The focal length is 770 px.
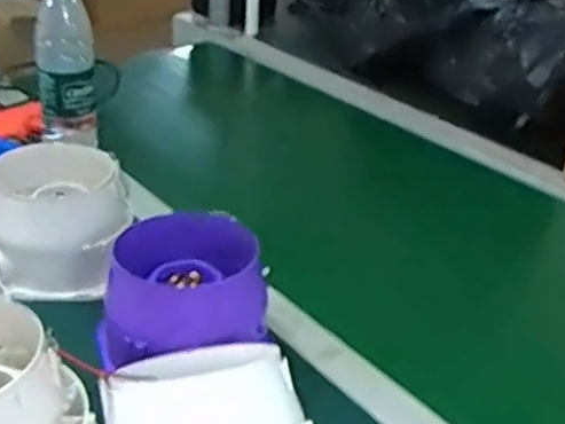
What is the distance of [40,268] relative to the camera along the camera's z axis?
66.9 cm

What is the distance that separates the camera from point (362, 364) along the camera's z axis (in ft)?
2.113

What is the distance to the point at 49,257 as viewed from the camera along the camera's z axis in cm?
66.3

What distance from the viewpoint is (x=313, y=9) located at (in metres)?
1.548

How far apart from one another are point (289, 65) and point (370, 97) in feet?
0.521

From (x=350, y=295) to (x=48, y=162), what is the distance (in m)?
0.456

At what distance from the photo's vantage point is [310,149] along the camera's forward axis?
3.511 feet

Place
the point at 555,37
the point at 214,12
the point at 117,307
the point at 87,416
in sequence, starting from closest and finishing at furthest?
the point at 87,416, the point at 117,307, the point at 555,37, the point at 214,12

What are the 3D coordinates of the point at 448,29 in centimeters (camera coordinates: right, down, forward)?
(22.2, -24.5, 106.8)

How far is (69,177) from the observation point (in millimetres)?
722

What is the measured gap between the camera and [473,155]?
0.966 metres

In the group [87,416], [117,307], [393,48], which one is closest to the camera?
[87,416]

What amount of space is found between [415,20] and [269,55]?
236 mm

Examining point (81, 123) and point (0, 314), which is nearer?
point (0, 314)

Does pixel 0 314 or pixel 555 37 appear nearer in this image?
pixel 0 314

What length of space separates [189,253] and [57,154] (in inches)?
7.69

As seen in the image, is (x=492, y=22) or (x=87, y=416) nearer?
(x=87, y=416)

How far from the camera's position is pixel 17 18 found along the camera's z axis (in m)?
1.460

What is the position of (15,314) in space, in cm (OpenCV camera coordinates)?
(-18.7, 7.2, 52.9)

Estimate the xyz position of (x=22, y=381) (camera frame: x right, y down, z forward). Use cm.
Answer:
(-15.3, 10.0, 44.5)

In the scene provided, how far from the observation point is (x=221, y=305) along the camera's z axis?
0.570 meters

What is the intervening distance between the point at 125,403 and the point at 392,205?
600mm

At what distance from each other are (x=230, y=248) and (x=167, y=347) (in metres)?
0.102
